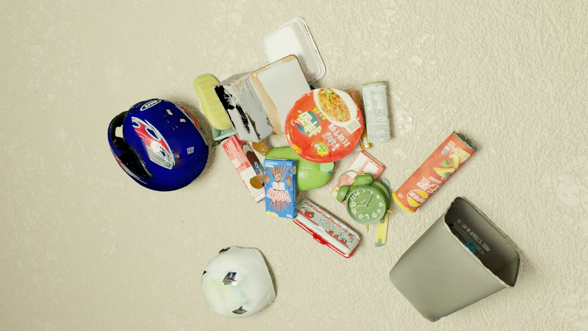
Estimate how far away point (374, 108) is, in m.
1.012
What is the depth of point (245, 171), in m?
1.222
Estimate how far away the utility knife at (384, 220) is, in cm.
111.5
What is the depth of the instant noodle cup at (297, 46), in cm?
111.4
